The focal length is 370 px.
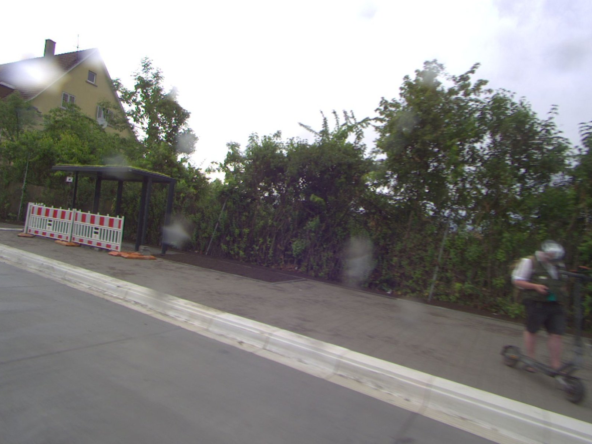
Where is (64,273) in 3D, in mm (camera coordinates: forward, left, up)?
(7279, 4684, -997)

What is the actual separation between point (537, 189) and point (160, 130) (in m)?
15.5

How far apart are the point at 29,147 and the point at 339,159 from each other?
1392cm

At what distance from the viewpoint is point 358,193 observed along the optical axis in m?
10.8

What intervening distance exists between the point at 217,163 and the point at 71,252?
696 cm

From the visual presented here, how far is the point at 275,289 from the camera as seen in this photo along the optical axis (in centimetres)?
814

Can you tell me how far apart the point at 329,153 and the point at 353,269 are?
137 inches

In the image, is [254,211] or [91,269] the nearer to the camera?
[91,269]

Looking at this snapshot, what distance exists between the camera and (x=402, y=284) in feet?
31.3

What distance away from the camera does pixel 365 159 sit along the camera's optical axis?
1257cm

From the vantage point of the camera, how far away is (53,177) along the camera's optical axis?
16.1 metres

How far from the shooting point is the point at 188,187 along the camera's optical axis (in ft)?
49.8

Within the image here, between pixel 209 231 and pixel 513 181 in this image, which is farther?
pixel 209 231

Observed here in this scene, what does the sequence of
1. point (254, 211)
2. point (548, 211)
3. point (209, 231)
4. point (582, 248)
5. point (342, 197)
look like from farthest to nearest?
point (254, 211), point (209, 231), point (342, 197), point (548, 211), point (582, 248)

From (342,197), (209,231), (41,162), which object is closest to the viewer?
(342,197)

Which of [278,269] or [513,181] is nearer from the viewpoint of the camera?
[513,181]

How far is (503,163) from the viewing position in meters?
8.29

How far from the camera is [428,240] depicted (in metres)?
9.57

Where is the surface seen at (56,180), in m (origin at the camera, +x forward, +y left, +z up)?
(16.21, 10.74, 1.78)

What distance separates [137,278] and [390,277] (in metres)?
6.15

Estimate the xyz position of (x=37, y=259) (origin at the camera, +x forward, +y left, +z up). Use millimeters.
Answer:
(8010, 5747, -806)

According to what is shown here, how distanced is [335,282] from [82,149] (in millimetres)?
14546

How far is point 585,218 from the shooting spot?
7.95 m
